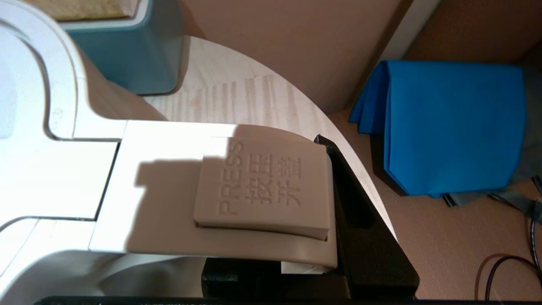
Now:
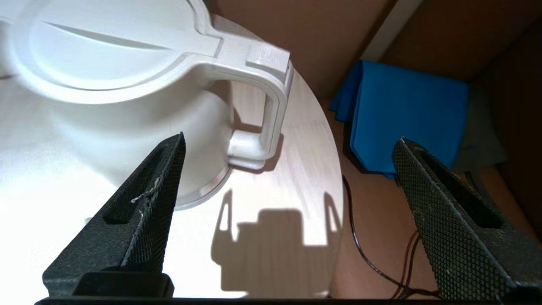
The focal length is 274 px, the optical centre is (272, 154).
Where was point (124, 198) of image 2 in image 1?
on the gripper
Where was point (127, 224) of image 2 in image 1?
on the gripper
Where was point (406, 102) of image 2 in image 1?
[447, 103]
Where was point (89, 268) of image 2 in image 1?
on the gripper
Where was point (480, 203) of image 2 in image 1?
on the gripper
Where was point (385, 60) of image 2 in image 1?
[411, 56]
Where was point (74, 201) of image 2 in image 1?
out of view
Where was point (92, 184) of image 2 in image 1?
out of view
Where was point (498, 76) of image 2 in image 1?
out of view
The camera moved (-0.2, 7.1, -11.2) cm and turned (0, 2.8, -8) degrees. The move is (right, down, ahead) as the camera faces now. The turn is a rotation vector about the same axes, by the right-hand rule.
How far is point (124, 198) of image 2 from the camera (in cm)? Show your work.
Same point in image 1: it moves with the camera, so can't triangulate
Depth by eye ≈ 7.9 cm
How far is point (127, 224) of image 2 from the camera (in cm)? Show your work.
Same point in image 1: it moves with the camera, so can't triangulate
Depth by eye ≈ 7.2 cm
